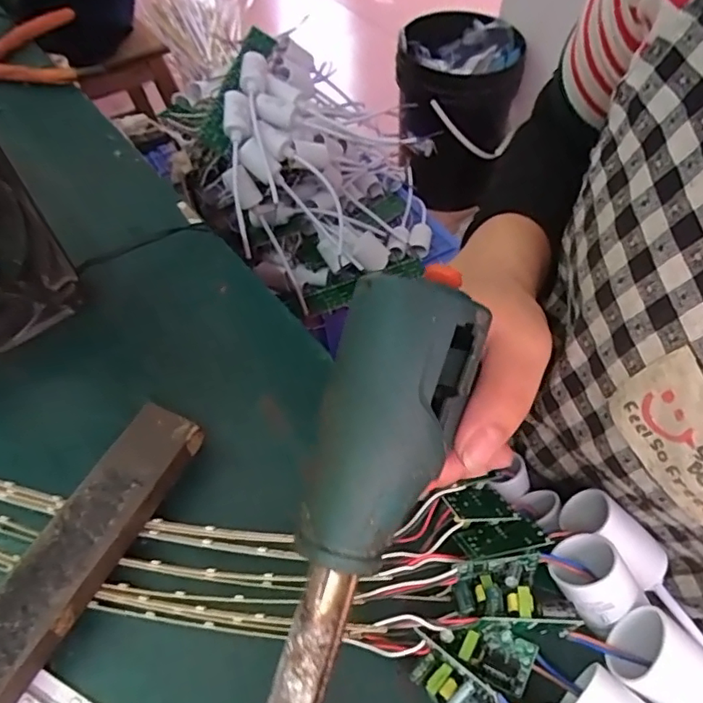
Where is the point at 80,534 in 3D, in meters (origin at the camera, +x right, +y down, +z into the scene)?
(-0.109, 0.075, 0.229)

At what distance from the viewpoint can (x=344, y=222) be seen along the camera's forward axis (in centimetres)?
74.7

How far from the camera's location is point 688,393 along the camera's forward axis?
0.18 metres

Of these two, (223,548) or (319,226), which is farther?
(319,226)

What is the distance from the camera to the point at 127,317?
13.07 inches

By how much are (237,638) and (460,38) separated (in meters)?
1.73

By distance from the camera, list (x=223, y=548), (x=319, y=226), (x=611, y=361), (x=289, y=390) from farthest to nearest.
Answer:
(x=319, y=226) → (x=289, y=390) → (x=223, y=548) → (x=611, y=361)

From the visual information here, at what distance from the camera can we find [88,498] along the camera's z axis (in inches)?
9.35

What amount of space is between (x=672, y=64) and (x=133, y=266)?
286 mm

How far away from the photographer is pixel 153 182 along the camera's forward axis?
1.337 ft

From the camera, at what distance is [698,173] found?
0.18m

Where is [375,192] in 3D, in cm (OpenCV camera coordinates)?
(3.7, -23.6, 86.8)

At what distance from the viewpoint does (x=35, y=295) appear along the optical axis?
310mm

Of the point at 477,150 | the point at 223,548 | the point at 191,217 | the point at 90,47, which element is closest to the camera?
the point at 223,548

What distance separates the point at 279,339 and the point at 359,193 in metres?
0.57

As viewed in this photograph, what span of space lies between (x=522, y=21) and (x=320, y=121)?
95.4cm

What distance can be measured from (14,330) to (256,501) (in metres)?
0.17

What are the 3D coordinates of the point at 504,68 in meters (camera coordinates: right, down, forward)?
(0.383, -0.696, 1.436)

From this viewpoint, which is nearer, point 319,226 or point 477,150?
point 319,226

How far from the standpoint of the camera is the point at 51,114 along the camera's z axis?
471mm

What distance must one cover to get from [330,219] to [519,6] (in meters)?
0.98

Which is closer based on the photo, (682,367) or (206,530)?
(682,367)

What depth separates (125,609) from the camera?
22.6 cm
